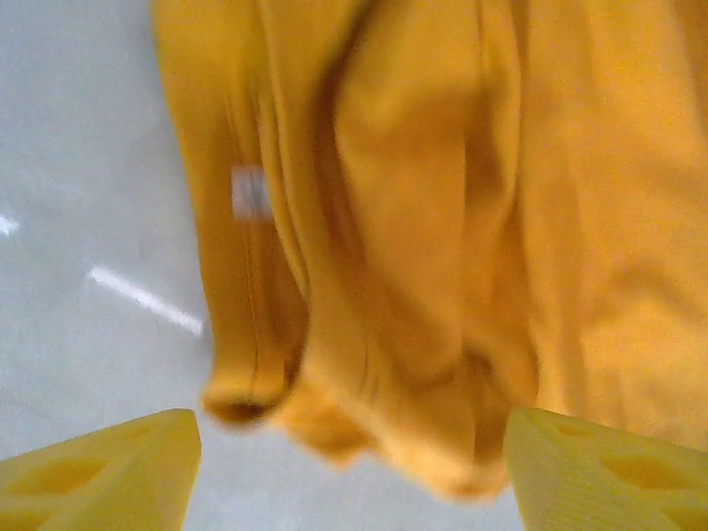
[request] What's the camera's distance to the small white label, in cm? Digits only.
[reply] 14.5
